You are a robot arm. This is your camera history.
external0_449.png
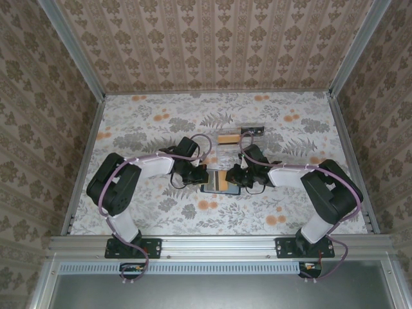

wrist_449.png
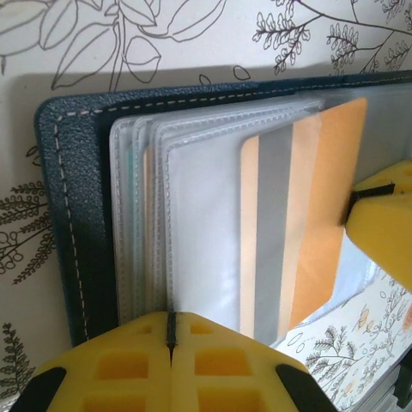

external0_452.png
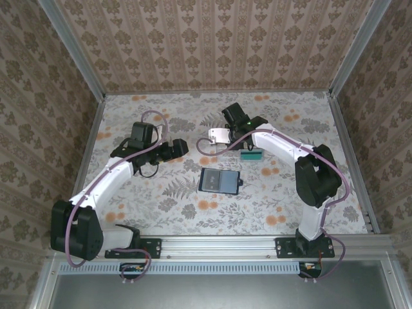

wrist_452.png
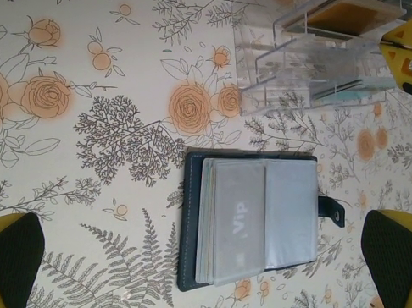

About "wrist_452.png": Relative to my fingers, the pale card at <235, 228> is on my right.
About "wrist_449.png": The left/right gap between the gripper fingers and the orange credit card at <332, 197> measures six centimetres right.
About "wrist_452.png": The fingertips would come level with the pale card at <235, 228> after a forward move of thirteen centimetres.
